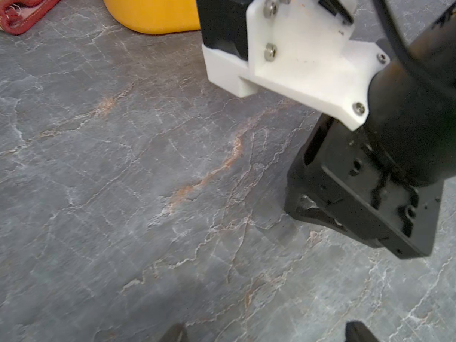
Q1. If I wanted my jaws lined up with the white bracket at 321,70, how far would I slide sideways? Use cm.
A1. Around 2.6 cm right.

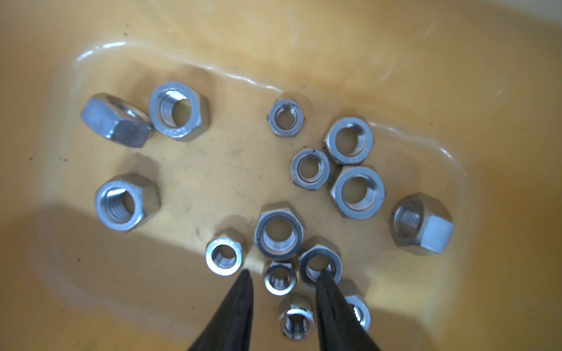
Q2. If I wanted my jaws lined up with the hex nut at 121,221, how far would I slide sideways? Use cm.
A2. Around 7.9 cm left.

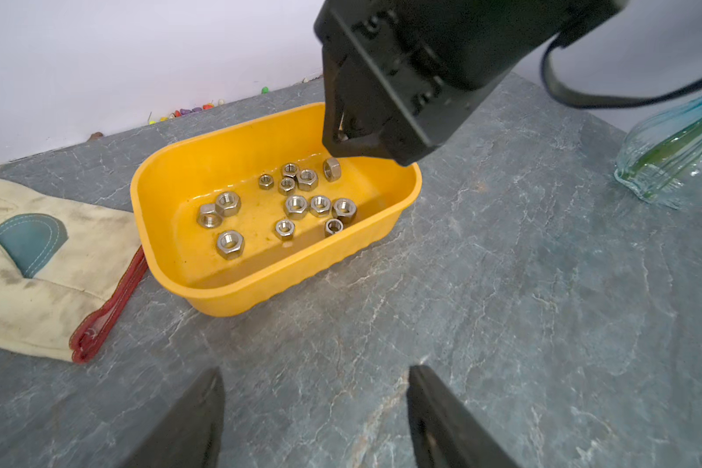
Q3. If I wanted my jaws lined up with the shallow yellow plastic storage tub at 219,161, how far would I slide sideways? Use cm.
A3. Around 10.0 cm left.

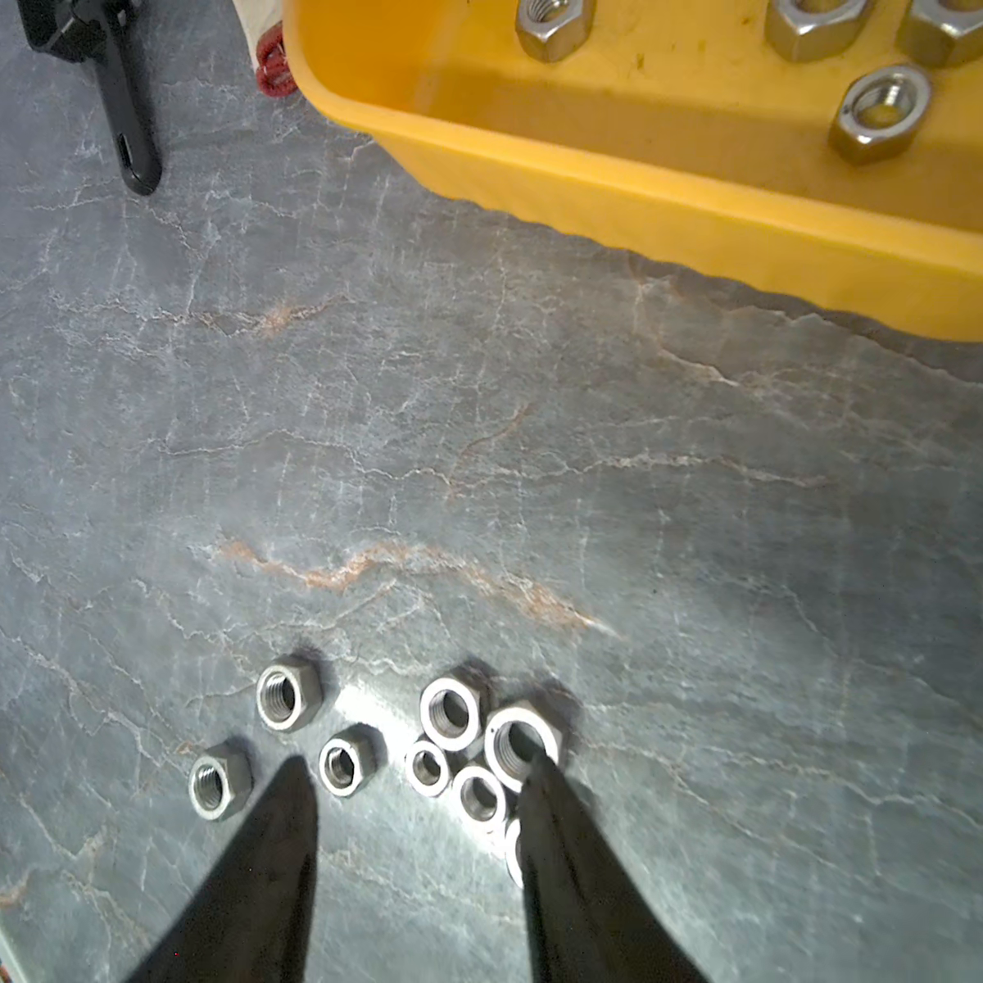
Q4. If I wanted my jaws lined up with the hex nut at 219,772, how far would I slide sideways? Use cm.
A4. Around 7.9 cm left.

